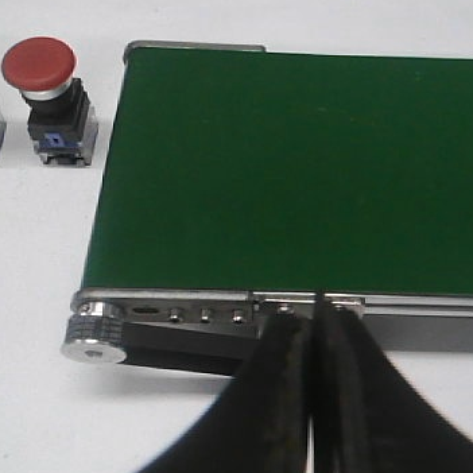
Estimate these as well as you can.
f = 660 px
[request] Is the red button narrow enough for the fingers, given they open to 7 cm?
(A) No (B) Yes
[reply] B
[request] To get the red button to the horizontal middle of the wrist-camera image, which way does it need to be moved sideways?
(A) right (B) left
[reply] A
